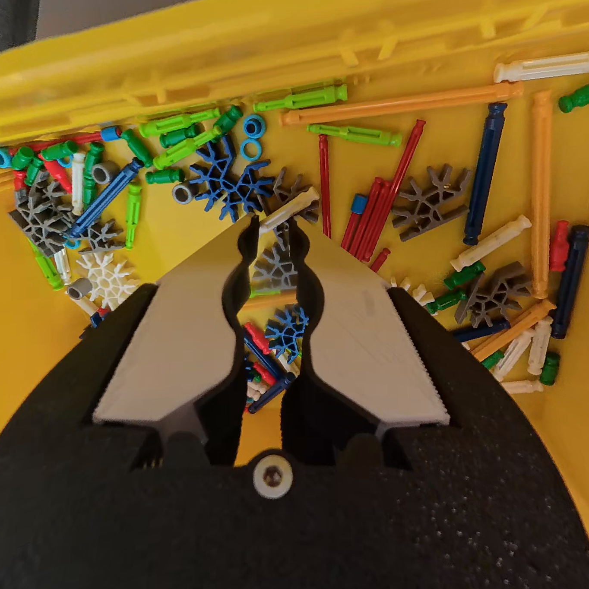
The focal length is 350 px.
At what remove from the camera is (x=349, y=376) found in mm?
75

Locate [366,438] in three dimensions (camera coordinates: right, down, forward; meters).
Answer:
(0.012, 0.024, 0.064)

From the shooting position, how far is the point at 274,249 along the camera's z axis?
16.1cm

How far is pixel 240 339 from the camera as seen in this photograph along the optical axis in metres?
0.08

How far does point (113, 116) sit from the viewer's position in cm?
7.8

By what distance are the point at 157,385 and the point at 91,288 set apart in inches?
5.94

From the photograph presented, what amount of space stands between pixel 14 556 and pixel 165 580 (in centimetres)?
2.1

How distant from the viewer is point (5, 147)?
156 mm

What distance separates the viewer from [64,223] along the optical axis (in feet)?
0.56

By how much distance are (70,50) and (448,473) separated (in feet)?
0.29

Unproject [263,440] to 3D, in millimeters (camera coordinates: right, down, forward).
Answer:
(-20, 87, 223)

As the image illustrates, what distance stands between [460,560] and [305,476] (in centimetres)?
2.1

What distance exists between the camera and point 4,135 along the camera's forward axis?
0.270 feet

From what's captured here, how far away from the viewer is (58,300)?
0.644 ft

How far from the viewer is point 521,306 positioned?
16.5cm

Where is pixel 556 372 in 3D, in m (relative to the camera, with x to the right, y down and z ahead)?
(0.127, 0.036, 0.181)
